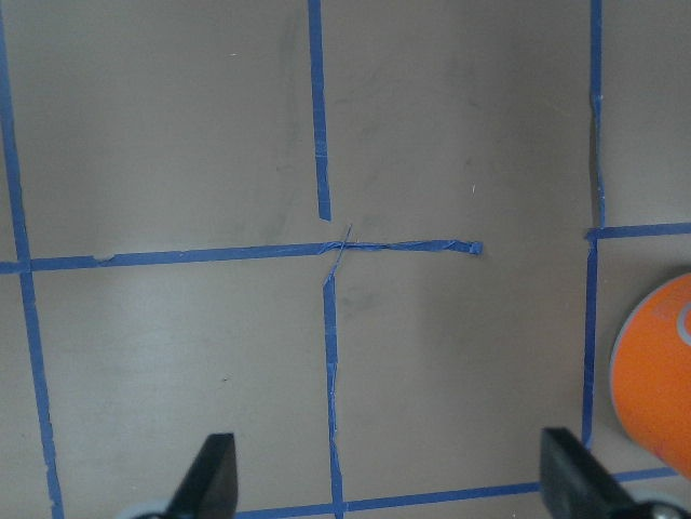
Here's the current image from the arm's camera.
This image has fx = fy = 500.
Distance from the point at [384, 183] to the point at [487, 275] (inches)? 4.8 inches
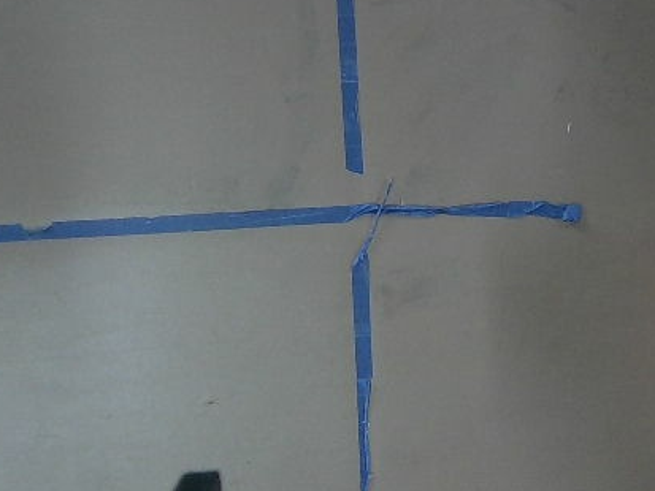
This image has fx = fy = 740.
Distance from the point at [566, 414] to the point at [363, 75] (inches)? 9.5 inches
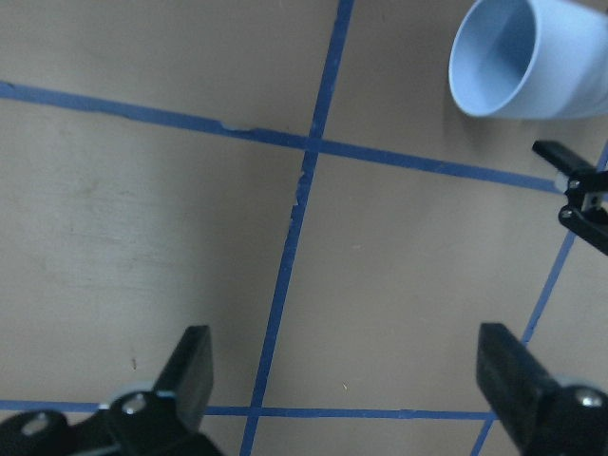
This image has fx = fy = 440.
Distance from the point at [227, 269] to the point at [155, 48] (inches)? 6.1 inches
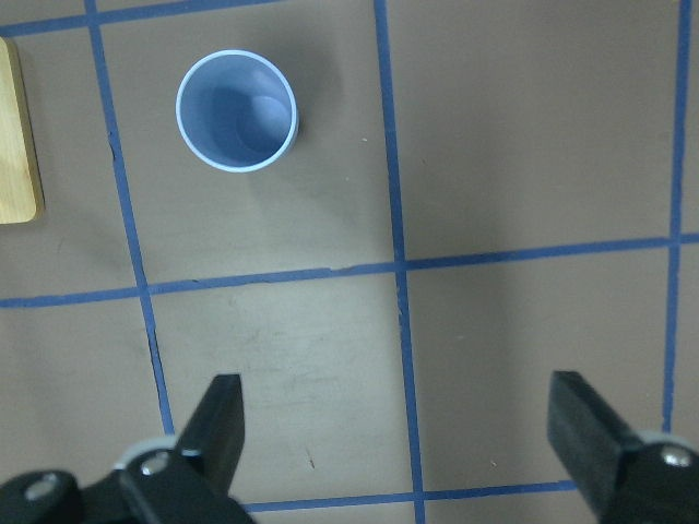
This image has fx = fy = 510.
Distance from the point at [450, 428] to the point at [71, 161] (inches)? 16.7 inches
